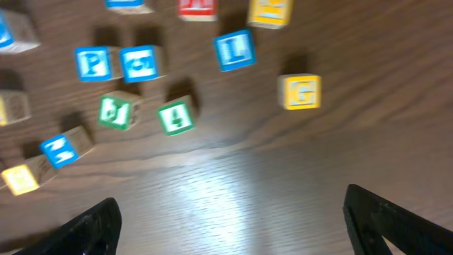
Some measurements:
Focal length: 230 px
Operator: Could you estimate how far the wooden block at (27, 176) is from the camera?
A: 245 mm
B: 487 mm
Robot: A
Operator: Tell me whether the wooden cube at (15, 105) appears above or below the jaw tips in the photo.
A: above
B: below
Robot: A
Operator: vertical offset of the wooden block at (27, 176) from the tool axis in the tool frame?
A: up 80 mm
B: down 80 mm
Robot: B
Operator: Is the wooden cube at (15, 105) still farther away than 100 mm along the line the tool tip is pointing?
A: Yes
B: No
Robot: A
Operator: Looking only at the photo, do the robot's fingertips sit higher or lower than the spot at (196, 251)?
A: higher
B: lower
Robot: A
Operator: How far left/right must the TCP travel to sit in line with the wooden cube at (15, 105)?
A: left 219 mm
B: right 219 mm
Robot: A
